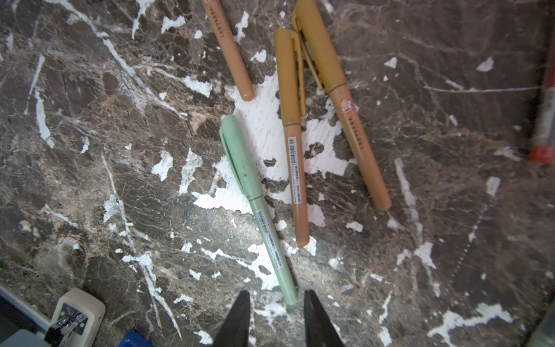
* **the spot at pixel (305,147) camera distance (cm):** 14.2
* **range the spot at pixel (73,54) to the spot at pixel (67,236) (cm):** 15.9
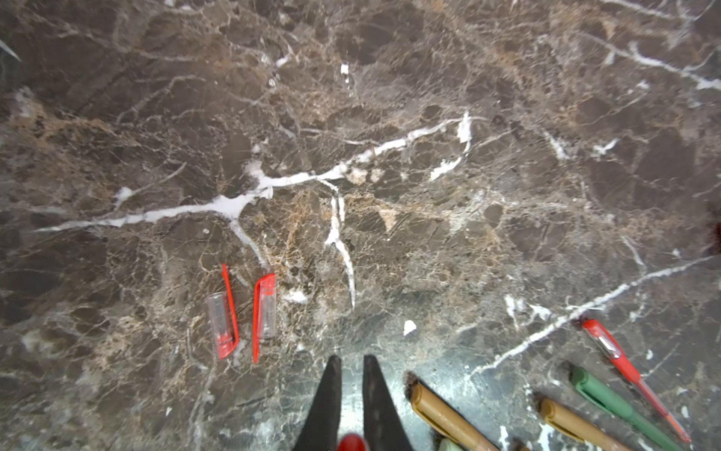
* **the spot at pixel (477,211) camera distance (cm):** 19.1
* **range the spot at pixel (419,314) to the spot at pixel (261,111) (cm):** 16.9
